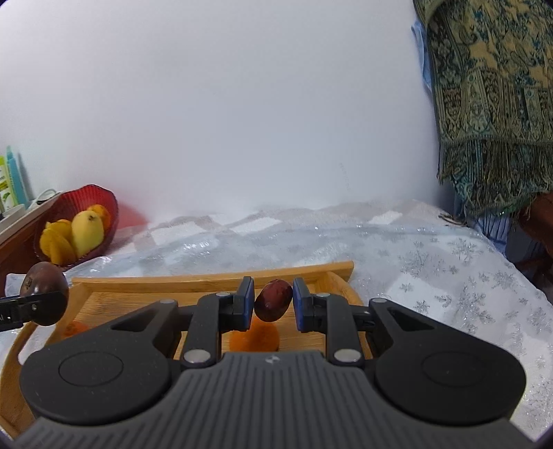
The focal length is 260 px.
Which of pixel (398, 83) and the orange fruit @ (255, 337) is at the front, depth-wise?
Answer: orange fruit @ (255, 337)
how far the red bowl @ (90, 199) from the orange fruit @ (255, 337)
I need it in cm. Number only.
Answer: 53.1
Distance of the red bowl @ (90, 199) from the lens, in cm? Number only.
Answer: 48.0
